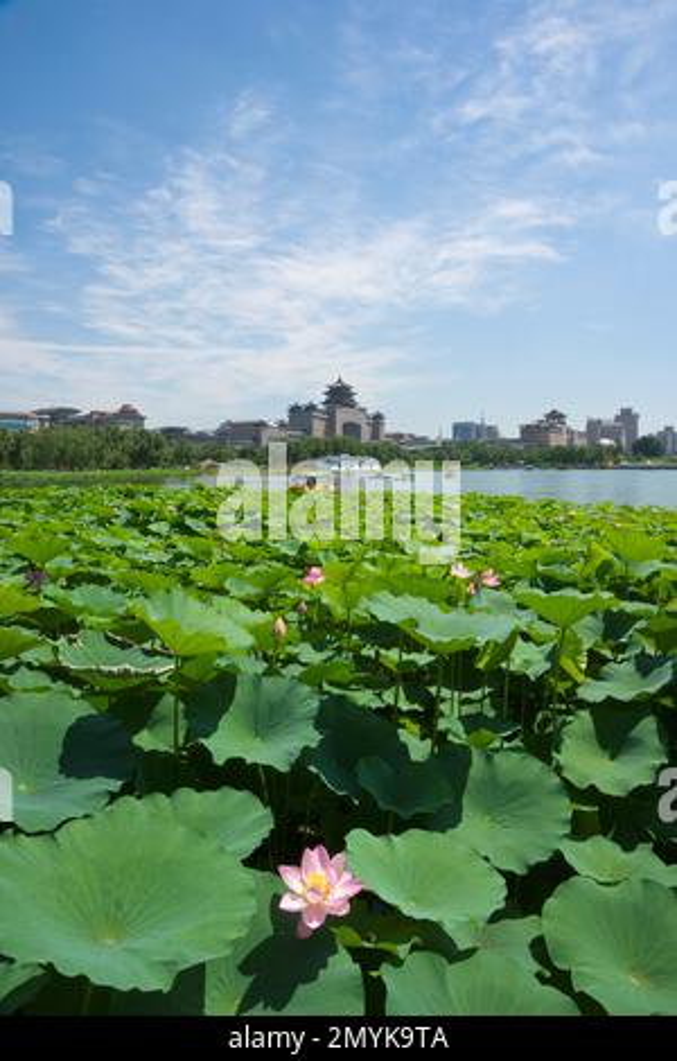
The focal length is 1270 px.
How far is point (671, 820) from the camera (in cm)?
317.8
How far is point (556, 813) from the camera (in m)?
3.12
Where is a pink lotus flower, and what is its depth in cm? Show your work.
Pixel: (317, 888)
Edges: (296, 933), (335, 856)
Apparent size = √((335 - 296)² + (933 - 856)²) = 86 px
Actual size ≈ 20.0 cm
Depth = focal length · actual size / apparent size = 1270 · 20.0 / 86 = 295.3 cm
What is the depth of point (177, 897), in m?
2.94
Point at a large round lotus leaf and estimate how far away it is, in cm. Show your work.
Pixel: (470, 989)
Edges: (387, 983), (572, 1001)
Apparent size = √((572 - 387)² + (1001 - 983)²) = 186 px
Actual size ≈ 42.7 cm
Depth = focal length · actual size / apparent size = 1270 · 42.7 / 186 = 291.6 cm
